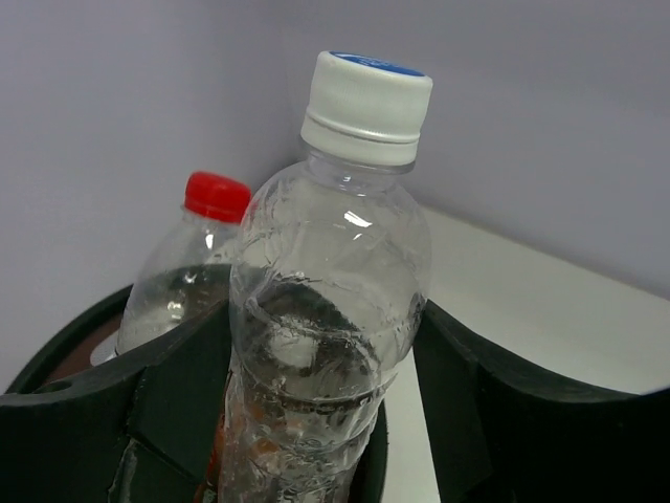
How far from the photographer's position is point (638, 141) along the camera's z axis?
42.4 centimetres

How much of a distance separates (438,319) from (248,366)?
6.1cm

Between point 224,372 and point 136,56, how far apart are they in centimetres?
38.8

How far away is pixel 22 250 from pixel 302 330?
387mm

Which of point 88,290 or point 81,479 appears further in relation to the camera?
point 88,290

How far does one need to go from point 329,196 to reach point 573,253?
1.772ft

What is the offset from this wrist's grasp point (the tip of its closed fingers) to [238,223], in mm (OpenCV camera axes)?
(-44, -34, 56)

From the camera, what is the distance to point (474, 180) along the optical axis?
0.572 meters

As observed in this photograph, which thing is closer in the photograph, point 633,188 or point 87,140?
point 87,140

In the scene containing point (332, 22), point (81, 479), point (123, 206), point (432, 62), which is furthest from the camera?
point (332, 22)

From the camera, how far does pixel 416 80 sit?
0.103m

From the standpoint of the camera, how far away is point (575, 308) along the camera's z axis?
20.31 inches

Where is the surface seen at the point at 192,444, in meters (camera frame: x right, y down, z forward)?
(-0.037, 0.048, 0.104)

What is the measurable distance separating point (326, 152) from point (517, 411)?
0.080 metres

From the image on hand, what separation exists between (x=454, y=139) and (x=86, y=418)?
0.551 m

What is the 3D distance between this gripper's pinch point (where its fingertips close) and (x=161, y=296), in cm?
8.4

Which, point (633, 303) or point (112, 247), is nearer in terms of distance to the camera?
point (112, 247)

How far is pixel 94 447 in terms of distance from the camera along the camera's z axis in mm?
64

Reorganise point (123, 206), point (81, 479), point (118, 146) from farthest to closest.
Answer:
point (123, 206) → point (118, 146) → point (81, 479)

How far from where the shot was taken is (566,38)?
0.399m

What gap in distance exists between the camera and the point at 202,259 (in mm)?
189

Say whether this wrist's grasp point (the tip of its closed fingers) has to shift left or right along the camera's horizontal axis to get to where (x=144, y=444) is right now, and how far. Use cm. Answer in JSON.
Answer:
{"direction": "left", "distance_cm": 3.2}

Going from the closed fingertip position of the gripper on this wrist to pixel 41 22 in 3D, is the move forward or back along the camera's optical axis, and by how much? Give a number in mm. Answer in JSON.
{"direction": "forward", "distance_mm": 176}

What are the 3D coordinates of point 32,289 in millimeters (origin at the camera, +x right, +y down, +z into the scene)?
(-302, 35, 407)

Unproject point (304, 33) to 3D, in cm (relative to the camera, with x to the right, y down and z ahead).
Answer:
(-4.5, -30.4, 56.4)

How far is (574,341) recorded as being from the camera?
48.6cm

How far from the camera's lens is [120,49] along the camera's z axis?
0.385m
